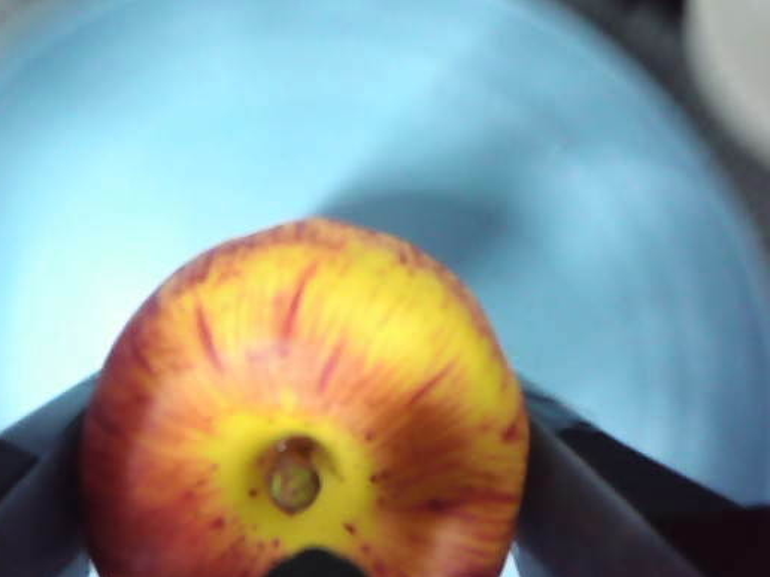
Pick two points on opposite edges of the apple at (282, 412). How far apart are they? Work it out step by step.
True span ≈ 6.2 cm
Endpoints: (87, 412), (524, 412)
Apparent span = 524 − 87 = 437 px
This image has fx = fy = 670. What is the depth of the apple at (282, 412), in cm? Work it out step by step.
Depth = focal length × true span / apparent span = 670 × 6.2 / 437 = 9.5 cm
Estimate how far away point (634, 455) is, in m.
0.095
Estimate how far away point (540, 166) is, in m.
0.154
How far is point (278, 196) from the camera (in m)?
0.166
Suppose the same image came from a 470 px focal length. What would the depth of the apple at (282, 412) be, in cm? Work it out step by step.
Depth = focal length × true span / apparent span = 470 × 6.2 / 437 = 6.7 cm
